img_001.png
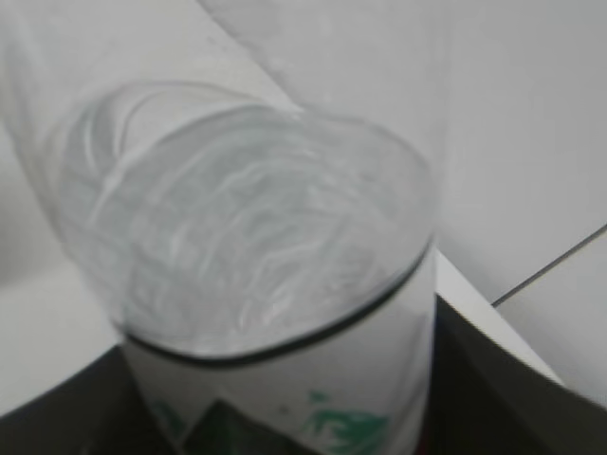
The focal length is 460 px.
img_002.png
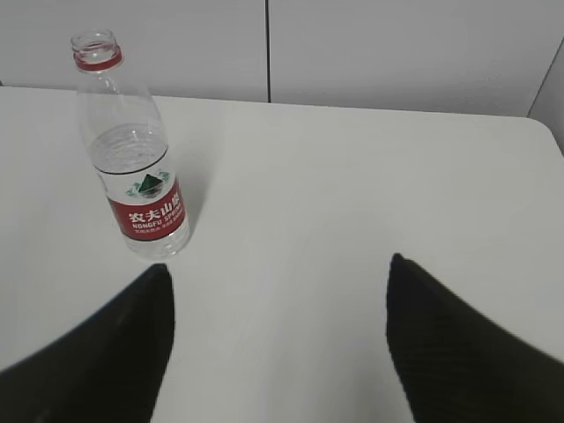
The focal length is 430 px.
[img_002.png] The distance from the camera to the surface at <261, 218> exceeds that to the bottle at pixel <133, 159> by 14 cm.
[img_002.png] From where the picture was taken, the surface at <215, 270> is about 44 cm away.
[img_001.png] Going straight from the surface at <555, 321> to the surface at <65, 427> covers 35 cm.
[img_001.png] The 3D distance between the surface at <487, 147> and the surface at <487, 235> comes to 7 cm.
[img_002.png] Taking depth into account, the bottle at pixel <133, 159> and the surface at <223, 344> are 18 cm apart.
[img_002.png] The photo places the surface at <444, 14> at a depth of 55 cm.
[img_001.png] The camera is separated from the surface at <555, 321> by 34 cm.
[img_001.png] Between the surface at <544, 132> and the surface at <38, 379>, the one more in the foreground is the surface at <38, 379>.
